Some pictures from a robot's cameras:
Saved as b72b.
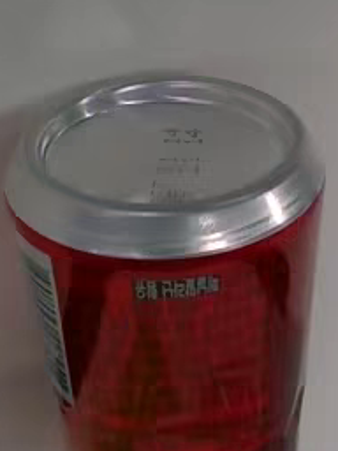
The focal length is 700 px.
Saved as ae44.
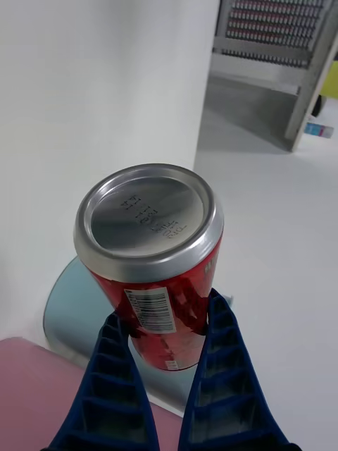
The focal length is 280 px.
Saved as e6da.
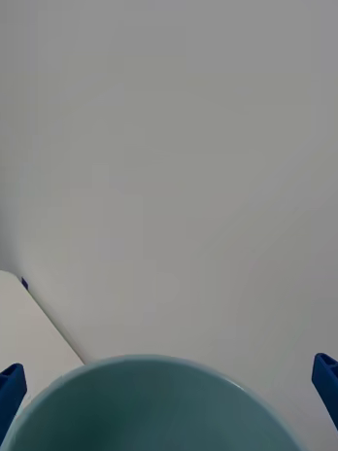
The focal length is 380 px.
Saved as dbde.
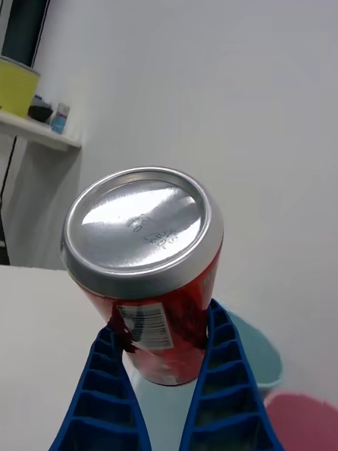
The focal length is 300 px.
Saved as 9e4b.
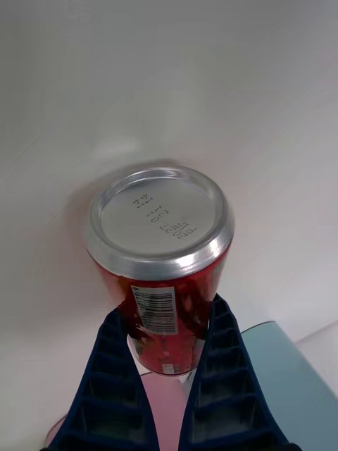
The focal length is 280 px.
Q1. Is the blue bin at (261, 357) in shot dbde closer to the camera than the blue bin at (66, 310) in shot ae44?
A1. no

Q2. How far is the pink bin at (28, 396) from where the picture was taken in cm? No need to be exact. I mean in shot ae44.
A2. 25 cm

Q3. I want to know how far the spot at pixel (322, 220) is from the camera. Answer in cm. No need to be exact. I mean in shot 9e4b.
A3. 23 cm

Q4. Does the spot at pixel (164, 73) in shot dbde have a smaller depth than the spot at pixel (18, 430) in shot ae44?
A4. no

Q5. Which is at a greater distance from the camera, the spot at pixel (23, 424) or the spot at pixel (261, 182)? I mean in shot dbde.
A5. the spot at pixel (261, 182)

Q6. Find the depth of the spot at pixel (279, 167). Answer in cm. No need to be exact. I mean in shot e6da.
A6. 28 cm

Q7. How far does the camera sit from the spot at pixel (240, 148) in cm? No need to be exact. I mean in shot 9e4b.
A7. 13 cm

